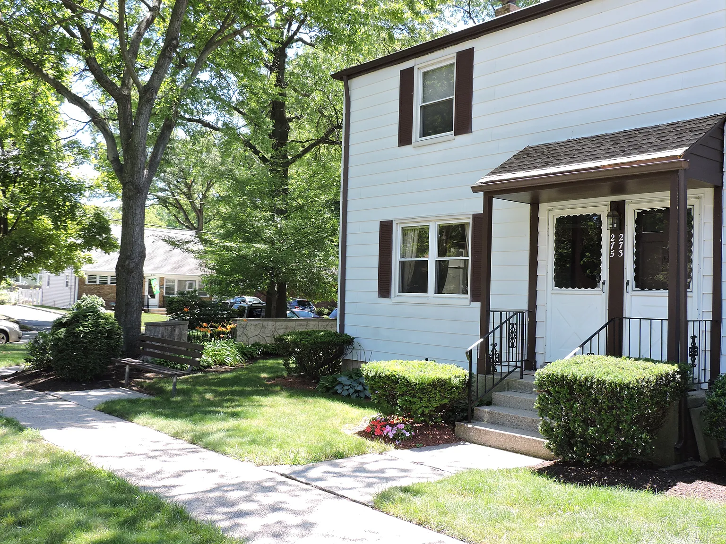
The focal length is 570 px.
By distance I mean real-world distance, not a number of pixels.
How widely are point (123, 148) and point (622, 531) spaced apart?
41.8ft

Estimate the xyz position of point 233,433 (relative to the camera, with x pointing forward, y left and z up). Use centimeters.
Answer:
(691, 158, -197)

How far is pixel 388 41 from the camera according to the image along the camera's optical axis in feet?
62.5

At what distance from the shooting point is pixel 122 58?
13.1 m

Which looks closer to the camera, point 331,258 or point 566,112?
point 566,112

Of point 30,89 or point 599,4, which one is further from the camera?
point 30,89

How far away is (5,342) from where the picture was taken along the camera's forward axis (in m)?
18.2

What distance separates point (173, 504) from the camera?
455 cm

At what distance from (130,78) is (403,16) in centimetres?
742

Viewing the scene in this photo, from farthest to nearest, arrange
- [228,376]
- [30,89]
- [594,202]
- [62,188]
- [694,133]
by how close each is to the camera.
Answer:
[62,188]
[30,89]
[228,376]
[594,202]
[694,133]

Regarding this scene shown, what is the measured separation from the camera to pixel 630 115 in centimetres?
773

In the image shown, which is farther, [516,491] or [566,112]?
[566,112]

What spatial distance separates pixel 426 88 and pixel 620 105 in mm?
3738

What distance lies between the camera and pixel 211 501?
4723 mm

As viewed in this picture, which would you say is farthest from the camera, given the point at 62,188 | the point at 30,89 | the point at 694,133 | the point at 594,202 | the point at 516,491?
the point at 62,188

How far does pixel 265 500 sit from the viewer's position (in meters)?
4.79

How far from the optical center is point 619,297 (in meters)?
7.68

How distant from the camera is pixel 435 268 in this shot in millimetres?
10086

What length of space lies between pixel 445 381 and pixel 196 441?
3.10 metres

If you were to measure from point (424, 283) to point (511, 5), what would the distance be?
17.1 feet

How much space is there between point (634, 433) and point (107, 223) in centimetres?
1909

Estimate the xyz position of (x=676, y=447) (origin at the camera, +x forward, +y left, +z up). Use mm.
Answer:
(5961, -3296, -1853)

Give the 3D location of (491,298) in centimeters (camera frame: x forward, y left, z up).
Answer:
(912, -208, -43)
